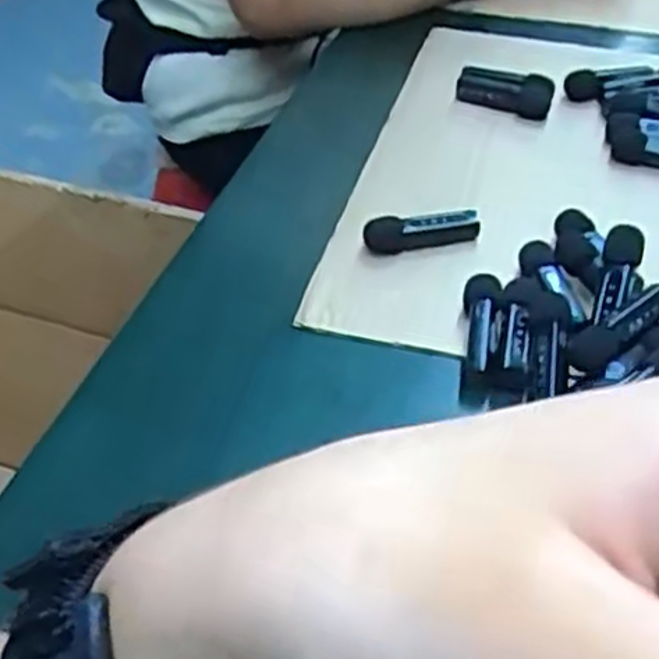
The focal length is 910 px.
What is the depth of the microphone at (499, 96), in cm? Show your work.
Opposite edges: (458, 77), (552, 102)
Physical size across the line of sight: about 6.5 cm
Apparent size = sqrt((552 - 458)^2 + (102 - 77)^2) = 97 px
Distance = focal length * physical size / apparent size = 910 * 6.5 / 97 = 61.0 cm
